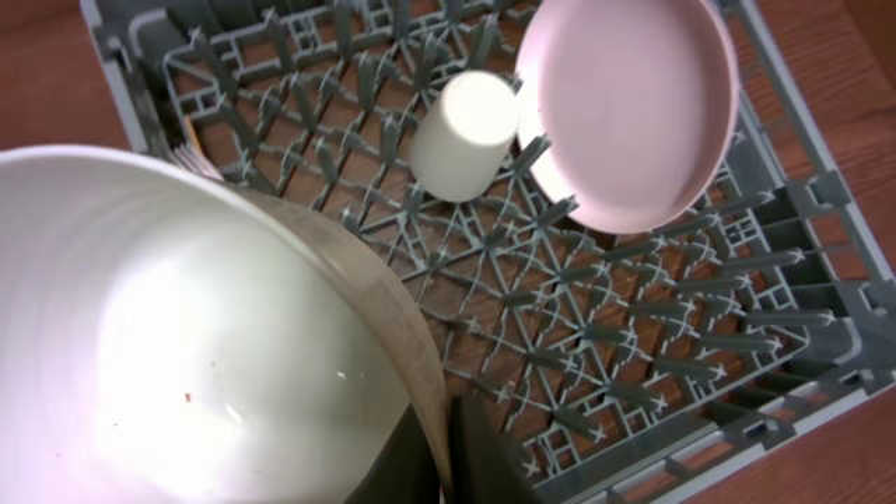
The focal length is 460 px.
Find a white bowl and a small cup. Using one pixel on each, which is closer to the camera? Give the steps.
White bowl: at (168, 335), depth ~ 12.8 cm
Small cup: at (469, 133), depth ~ 30.5 cm
Depths: 12.8 < 30.5
Closer to the camera: white bowl
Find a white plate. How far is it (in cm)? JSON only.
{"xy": [630, 105], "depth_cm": 32.9}
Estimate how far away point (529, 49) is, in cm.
37.0
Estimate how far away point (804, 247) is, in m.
0.393
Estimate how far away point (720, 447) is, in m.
0.341
